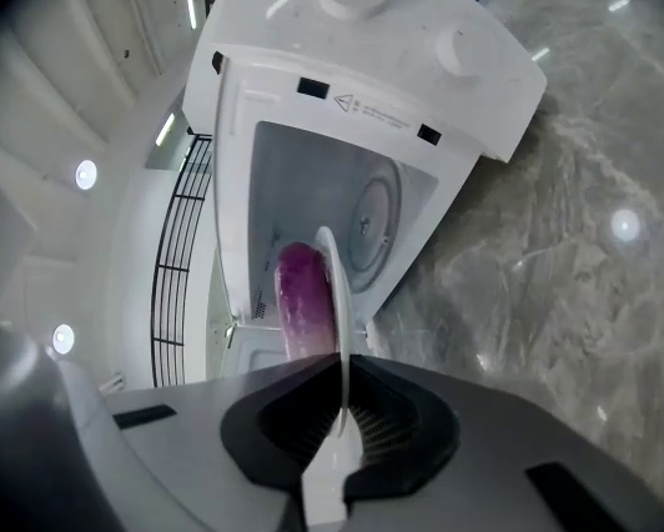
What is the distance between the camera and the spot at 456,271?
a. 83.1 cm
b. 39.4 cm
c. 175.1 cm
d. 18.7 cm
d
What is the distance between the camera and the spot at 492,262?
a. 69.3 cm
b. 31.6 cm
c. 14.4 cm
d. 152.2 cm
c
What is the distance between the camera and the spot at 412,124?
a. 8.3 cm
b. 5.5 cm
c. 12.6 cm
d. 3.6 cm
c
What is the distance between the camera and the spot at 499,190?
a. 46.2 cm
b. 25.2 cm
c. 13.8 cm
c
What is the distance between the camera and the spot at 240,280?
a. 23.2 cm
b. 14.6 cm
a
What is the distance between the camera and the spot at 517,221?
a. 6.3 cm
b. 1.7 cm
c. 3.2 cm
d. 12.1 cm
d
